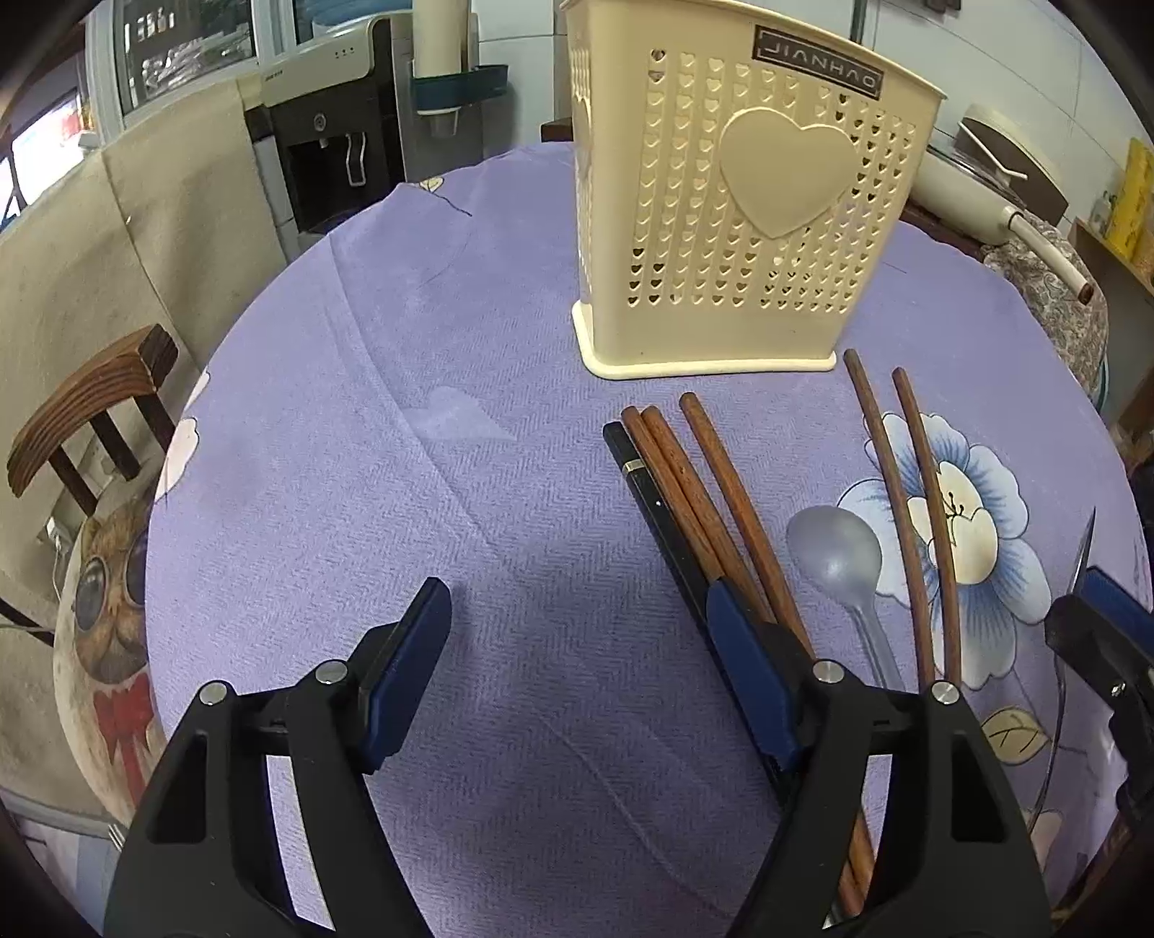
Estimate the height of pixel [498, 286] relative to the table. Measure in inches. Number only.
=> 0.0
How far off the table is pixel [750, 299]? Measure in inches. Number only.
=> 1.5
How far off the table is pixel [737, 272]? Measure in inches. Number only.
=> 2.0
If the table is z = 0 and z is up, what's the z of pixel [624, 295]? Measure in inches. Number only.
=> 1.5
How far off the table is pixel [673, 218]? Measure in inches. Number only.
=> 2.8
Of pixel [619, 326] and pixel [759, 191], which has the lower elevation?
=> pixel [619, 326]
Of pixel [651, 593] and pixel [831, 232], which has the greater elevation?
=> pixel [831, 232]
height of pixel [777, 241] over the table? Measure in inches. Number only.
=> 2.6
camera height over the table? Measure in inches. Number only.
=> 5.0
